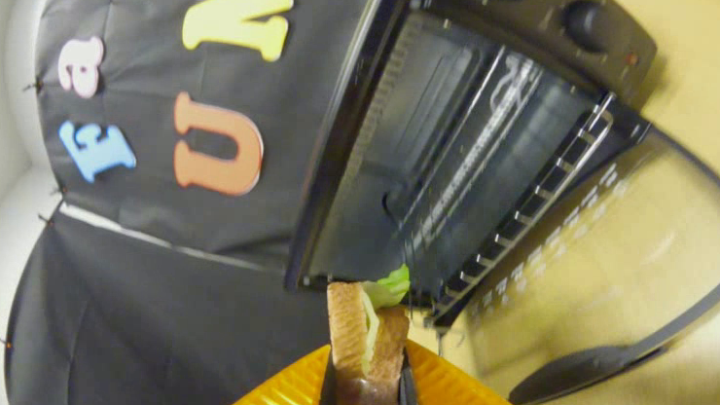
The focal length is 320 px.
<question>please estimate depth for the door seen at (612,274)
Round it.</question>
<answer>15 centimeters or so.</answer>
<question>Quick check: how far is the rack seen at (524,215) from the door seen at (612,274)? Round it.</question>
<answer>approx 8 centimeters</answer>
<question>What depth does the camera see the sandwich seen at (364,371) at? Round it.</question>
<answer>Around 11 centimeters.</answer>
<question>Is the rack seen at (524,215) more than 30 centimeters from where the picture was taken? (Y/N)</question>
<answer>N</answer>
